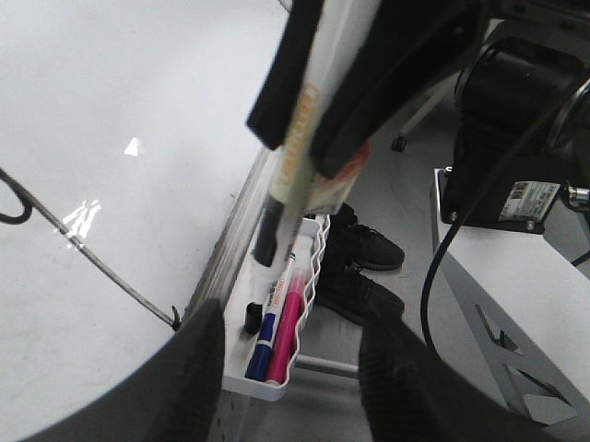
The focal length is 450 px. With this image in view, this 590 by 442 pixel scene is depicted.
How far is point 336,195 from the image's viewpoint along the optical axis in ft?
0.571

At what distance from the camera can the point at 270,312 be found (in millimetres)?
435

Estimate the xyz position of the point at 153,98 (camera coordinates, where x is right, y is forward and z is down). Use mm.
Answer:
(-90, 288, -66)

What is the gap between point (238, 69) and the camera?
38.0 cm

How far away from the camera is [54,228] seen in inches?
8.17

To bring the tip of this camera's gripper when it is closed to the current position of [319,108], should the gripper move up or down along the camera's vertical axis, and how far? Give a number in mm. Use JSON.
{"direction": "up", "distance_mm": 62}

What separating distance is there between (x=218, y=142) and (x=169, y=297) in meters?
0.127

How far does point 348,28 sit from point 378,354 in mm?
89

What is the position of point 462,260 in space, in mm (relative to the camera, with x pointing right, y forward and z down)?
(157, 431, 54)

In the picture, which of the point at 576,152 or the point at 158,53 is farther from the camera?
the point at 576,152

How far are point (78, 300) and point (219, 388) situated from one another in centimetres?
12.5

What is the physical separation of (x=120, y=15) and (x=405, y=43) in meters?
0.223

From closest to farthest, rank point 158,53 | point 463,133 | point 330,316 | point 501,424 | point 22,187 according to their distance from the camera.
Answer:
point 501,424 < point 22,187 < point 158,53 < point 463,133 < point 330,316

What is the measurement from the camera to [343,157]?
149 mm

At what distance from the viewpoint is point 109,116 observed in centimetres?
25.5

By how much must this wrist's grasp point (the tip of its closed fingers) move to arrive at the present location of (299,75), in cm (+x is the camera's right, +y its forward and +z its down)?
(0.1, 2.5, -7.2)

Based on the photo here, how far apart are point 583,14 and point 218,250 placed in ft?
0.696

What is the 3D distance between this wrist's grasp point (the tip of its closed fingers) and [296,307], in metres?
0.330

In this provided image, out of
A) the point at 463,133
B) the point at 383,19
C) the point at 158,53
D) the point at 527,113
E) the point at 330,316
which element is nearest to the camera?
the point at 383,19

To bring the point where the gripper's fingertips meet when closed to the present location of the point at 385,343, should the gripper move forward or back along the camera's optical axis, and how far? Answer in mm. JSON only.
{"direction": "back", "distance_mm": 25}

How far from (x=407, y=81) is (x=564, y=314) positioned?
0.373m

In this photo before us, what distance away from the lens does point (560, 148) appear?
14.66 inches

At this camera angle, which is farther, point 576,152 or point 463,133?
point 463,133

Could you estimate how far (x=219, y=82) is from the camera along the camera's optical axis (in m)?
0.352

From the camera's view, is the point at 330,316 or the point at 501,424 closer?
the point at 501,424

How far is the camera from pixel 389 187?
65.77 inches

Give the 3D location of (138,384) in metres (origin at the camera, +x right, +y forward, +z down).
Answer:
(-0.025, 0.074, 0.029)
